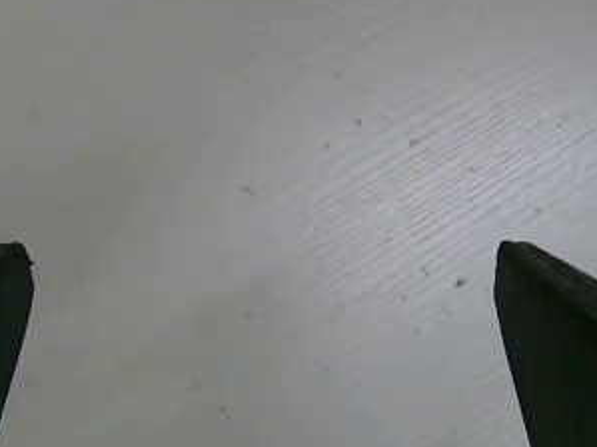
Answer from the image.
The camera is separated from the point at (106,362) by 24 centimetres.
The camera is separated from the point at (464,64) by 27 centimetres.
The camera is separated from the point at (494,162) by 25 centimetres.
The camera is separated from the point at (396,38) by 27 centimetres.
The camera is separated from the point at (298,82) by 27 centimetres.
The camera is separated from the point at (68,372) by 24 centimetres.
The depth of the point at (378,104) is 26 centimetres.
